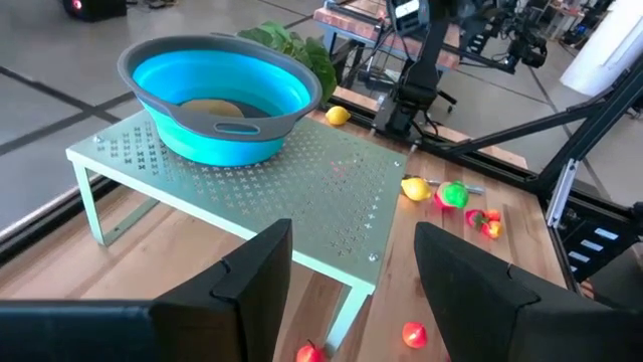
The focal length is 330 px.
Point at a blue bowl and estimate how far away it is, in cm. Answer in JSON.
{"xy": [177, 69], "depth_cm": 37.9}
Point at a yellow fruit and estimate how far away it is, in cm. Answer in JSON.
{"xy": [338, 115], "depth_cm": 75.7}
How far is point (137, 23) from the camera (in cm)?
305.7
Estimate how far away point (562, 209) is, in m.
0.672
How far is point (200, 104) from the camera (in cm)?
38.5
